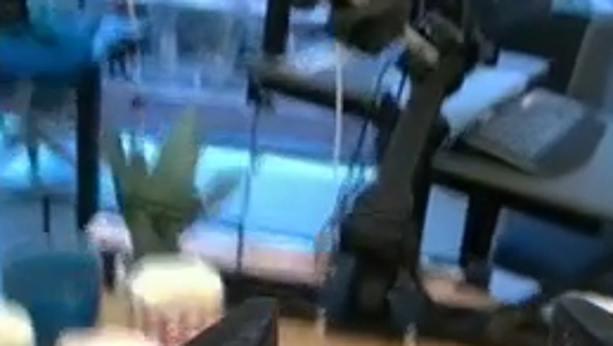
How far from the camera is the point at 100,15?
2.365 metres

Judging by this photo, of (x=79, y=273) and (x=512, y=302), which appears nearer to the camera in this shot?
(x=79, y=273)

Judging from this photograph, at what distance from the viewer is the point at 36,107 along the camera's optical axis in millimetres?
3369

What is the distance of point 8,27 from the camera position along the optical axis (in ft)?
7.279

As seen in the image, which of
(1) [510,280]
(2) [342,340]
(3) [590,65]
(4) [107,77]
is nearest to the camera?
(2) [342,340]

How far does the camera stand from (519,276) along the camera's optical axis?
1.014 metres

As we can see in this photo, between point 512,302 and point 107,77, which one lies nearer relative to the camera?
point 512,302

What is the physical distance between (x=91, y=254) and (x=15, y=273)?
6.9 cm

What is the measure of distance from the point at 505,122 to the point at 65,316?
0.959m

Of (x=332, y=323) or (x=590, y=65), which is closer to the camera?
(x=332, y=323)

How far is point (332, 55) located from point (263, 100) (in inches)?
6.37

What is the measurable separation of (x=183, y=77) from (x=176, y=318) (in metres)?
2.582

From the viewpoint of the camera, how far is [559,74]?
1886mm

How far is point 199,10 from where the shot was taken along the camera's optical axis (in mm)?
3086

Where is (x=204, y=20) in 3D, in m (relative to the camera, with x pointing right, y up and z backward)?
(-0.403, 0.607, -3.094)

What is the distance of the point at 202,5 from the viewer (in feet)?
10.112

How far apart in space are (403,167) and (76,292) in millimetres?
371

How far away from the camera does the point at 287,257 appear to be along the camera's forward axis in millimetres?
1046

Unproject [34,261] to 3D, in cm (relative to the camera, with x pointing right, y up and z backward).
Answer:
(-24.6, -8.1, -70.2)

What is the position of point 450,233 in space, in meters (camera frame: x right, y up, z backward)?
(0.247, -0.103, -1.296)

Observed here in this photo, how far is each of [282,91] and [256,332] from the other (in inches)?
54.64

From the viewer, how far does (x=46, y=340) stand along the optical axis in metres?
0.689

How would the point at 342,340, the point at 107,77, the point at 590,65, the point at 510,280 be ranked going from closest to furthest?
the point at 342,340
the point at 510,280
the point at 590,65
the point at 107,77
